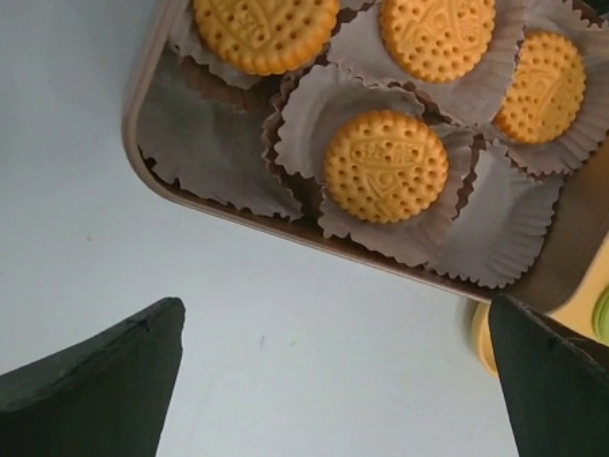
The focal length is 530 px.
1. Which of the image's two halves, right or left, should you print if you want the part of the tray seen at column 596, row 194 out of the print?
Left
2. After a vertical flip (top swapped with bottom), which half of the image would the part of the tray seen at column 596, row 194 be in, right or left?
Right
